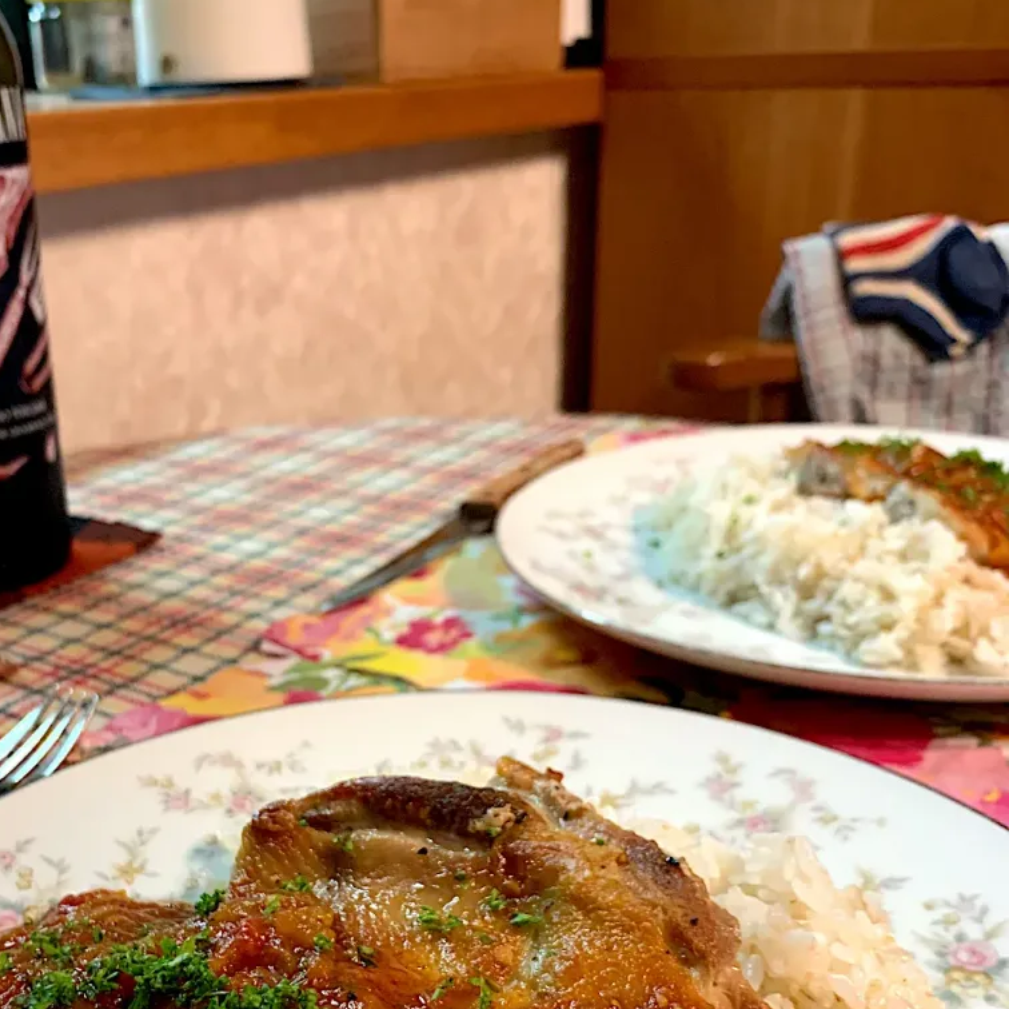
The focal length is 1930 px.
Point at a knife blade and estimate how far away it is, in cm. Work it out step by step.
Pixel: (455, 525)
Edges: (323, 613), (579, 442)
Apparent span = √((579 - 323)² + (613 - 442)²) = 308 px
Real span ≈ 12.1 cm
Depth = focal length · real span / apparent span = 1930 · 12.1 / 308 = 75.8 cm
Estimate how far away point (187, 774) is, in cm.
57.0
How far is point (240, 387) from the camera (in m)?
1.10
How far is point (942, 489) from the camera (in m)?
0.69
